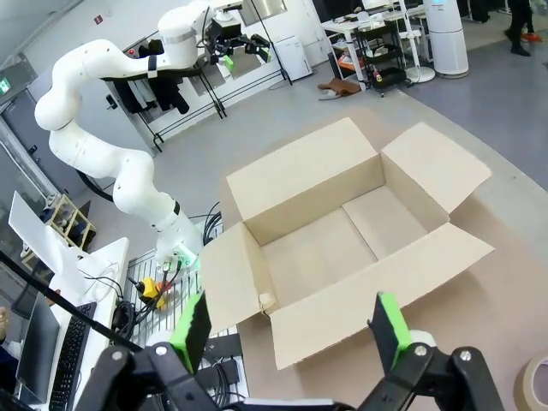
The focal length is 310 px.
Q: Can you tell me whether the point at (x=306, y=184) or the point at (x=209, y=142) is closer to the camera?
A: point at (x=306, y=184)
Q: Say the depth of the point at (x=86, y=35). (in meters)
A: 2.917
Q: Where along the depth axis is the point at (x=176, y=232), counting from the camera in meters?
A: 0.943
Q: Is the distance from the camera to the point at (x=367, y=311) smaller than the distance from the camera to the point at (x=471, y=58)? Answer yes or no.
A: yes
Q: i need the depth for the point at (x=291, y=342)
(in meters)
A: 0.424
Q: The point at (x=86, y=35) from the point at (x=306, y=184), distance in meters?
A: 4.013
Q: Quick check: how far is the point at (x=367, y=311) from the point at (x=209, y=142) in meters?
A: 3.387
